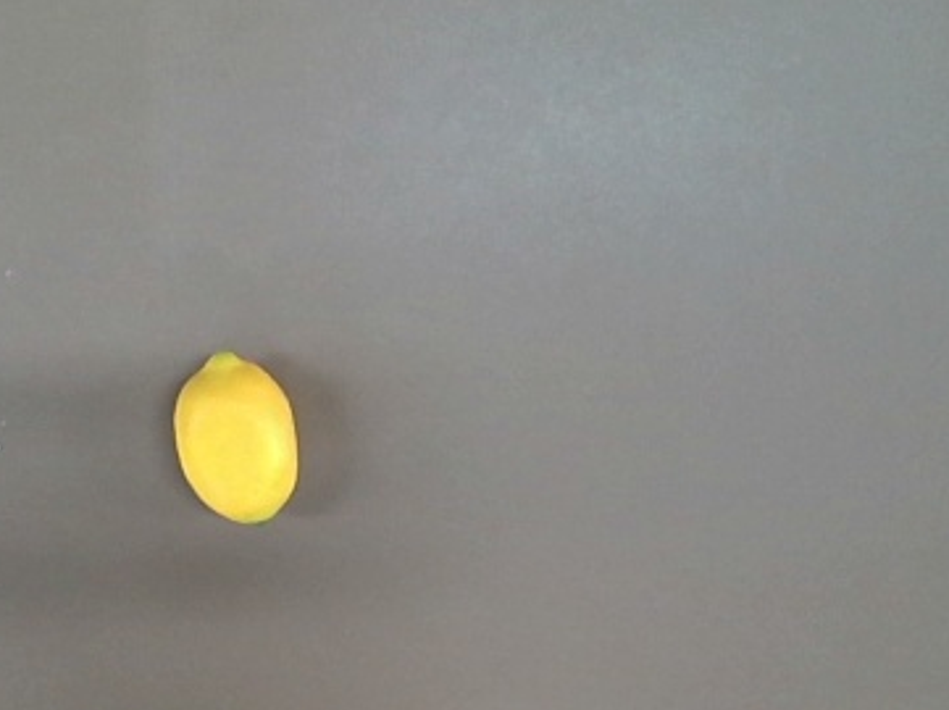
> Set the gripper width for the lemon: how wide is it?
6 centimetres
